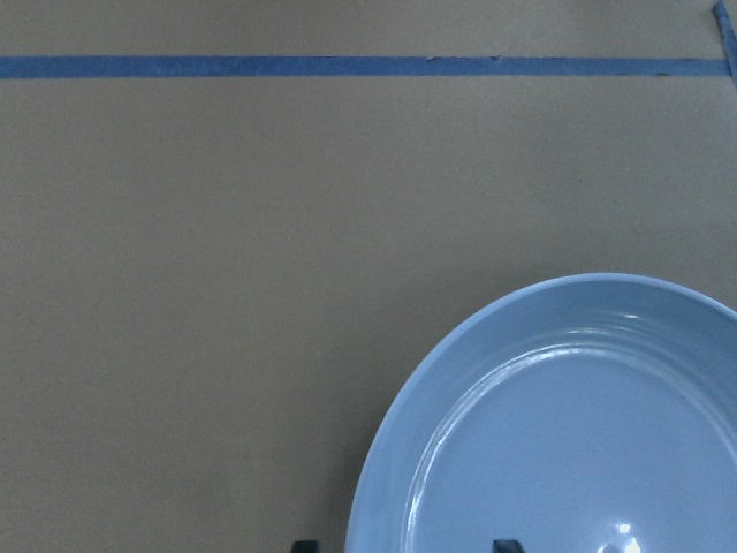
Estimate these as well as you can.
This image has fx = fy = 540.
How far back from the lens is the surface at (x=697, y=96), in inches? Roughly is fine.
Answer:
10 inches
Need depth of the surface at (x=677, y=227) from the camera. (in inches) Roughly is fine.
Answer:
9 inches
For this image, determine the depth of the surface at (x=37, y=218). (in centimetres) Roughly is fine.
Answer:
19 centimetres
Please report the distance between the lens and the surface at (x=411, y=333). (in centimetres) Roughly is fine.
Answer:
20 centimetres
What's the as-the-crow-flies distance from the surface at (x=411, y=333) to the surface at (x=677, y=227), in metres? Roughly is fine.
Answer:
0.13 metres
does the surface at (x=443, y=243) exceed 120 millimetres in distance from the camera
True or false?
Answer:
True
